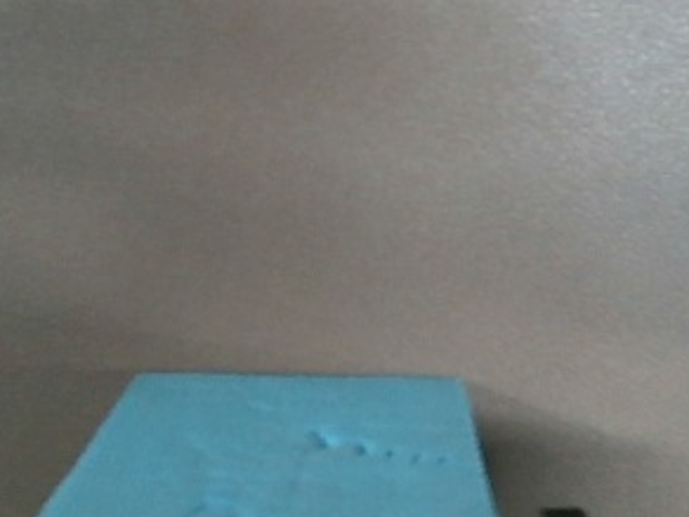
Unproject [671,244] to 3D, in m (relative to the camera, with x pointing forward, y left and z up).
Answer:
(0.160, -0.058, 0.003)

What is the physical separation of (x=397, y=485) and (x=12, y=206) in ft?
0.27

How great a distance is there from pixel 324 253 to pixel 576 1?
0.06 metres

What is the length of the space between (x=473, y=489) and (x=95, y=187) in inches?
3.24

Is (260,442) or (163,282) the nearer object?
(260,442)

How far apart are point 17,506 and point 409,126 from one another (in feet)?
0.33

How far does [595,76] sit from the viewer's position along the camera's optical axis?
154 mm

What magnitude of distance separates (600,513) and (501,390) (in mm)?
31

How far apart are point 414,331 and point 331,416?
24 millimetres

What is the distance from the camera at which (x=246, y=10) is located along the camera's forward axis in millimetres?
153

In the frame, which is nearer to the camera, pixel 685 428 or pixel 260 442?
pixel 260 442

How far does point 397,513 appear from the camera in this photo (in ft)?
0.40

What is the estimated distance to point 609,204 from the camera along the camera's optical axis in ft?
0.52

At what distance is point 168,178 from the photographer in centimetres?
16.0

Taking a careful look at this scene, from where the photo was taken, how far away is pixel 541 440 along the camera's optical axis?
16.9 cm

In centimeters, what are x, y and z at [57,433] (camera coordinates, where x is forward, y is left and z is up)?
(17.1, 5.2, -3.2)

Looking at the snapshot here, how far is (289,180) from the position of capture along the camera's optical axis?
0.16m

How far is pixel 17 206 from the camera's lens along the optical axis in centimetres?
16.2

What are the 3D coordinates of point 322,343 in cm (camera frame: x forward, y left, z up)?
(16.6, 0.4, -1.5)

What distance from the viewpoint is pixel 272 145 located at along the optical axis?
158 millimetres
